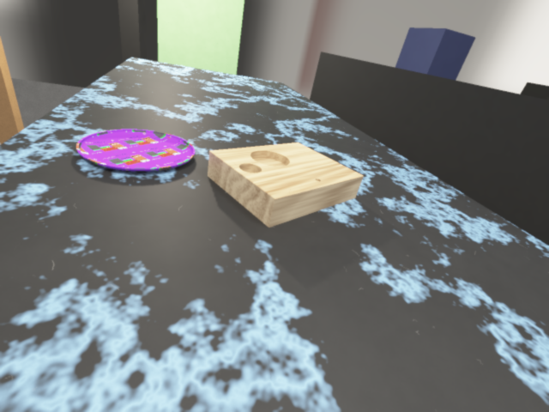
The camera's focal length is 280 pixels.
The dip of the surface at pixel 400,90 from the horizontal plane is 90 degrees.
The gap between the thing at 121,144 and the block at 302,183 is 1.3 in.
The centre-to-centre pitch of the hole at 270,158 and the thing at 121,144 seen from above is 7.0 in.
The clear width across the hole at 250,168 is 1.1 in.
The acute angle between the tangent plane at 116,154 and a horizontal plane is 0 degrees.
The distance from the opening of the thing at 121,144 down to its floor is 0.3 in.
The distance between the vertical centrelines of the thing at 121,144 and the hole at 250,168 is 6.6 in.
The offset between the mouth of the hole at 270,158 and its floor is 0.4 in.
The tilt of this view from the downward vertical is 60 degrees.
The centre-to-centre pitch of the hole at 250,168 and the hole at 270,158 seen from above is 2.0 in.
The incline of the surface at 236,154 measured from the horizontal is 0 degrees.
